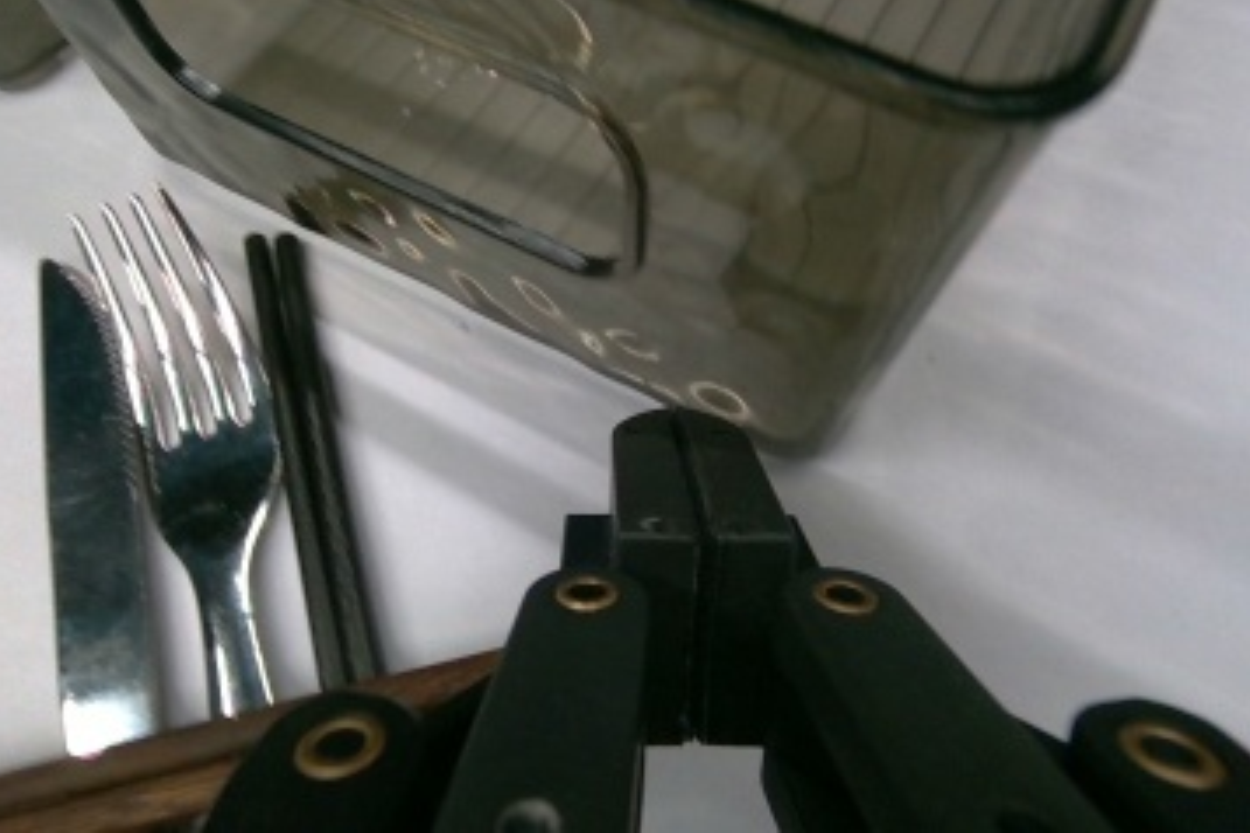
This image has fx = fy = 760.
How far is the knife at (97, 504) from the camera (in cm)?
12.4
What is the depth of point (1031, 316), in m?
0.135
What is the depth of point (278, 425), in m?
0.130
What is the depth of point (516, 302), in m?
0.126
